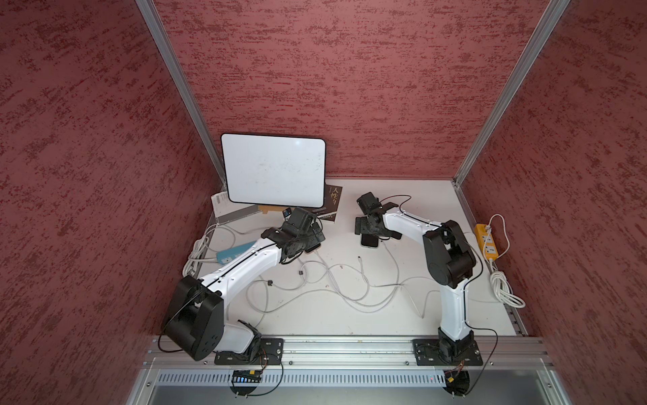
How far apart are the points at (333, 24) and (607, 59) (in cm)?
72.1
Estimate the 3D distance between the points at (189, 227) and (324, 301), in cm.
60.2
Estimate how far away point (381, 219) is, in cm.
73.9
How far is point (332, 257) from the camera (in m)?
0.955
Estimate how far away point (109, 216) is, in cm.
61.6
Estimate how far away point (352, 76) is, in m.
0.875
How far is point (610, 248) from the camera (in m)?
0.593
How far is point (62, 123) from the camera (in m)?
0.510
